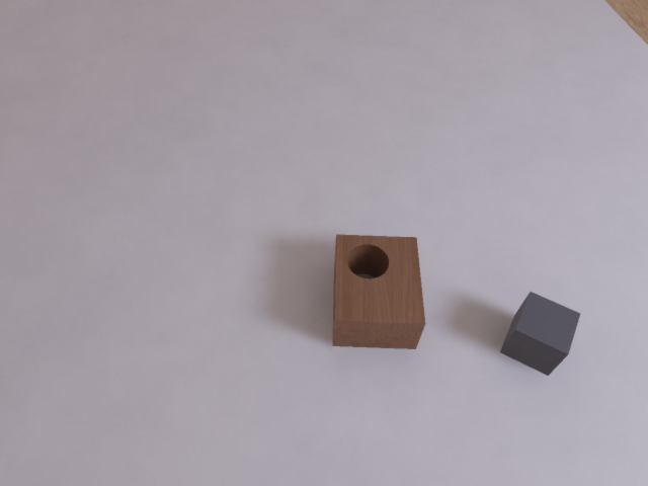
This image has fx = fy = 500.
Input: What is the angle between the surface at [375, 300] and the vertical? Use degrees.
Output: 90°
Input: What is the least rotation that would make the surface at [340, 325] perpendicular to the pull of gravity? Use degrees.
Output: 89°
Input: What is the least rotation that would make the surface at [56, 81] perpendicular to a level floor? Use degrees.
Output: 90°
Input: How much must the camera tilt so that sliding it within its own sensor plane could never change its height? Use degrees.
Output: 37°
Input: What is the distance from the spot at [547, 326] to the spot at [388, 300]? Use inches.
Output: 4in
